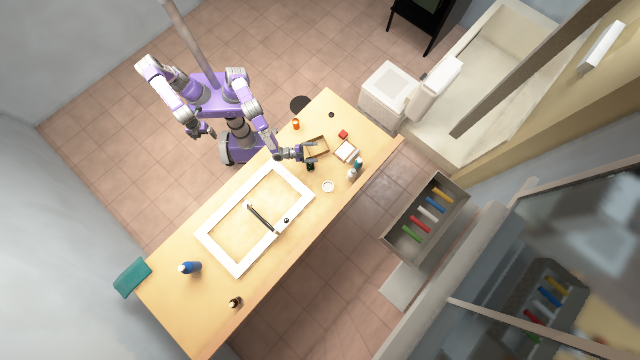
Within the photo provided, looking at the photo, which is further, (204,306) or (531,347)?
(204,306)

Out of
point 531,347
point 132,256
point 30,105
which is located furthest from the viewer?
point 30,105

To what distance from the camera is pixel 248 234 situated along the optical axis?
167.7 centimetres

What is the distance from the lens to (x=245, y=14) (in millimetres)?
3311

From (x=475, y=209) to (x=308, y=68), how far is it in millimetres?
2461

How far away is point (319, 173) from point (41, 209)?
198.3 centimetres

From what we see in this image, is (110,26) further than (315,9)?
No

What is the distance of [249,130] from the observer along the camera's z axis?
2.236m

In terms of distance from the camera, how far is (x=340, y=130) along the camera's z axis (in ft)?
6.178

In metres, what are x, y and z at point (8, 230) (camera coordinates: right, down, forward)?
(-1.771, 0.287, 1.501)

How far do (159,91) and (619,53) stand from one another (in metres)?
2.312

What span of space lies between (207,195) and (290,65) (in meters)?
1.753

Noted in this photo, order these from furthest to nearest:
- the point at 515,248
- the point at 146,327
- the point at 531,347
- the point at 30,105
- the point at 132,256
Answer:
1. the point at 30,105
2. the point at 132,256
3. the point at 146,327
4. the point at 515,248
5. the point at 531,347

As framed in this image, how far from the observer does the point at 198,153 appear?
9.153ft

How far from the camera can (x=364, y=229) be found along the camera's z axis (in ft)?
8.464

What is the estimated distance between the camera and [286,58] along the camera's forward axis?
123.26 inches

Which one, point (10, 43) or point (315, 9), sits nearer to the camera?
point (10, 43)

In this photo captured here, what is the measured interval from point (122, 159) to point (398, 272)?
116.01 inches

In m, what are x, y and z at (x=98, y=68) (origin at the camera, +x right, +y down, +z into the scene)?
(-2.479, -1.248, 2.955)

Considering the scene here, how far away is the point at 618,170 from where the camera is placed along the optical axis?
85.4 centimetres

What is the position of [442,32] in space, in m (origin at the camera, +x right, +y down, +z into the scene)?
(1.339, -1.612, 2.886)

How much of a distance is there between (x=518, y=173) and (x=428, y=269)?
1.017 m

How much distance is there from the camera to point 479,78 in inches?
112.51
